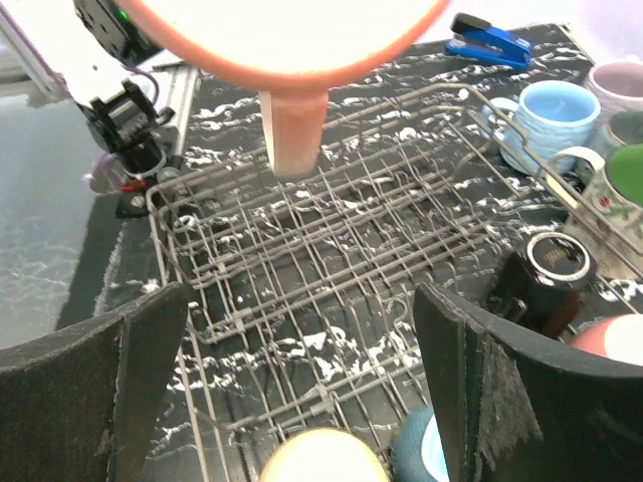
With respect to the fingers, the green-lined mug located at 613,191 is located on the right.
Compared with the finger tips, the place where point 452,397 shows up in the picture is lower.
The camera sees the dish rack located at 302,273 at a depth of 48.2 cm.
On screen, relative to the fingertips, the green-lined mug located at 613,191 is higher.
